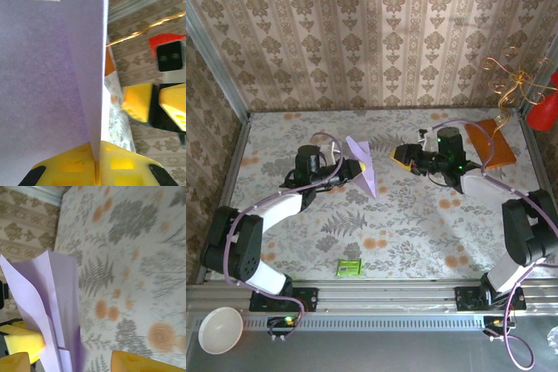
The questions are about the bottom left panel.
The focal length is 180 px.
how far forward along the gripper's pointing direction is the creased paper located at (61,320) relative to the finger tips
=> ~6.9 cm.
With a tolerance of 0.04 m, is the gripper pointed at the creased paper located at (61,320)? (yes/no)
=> Yes.
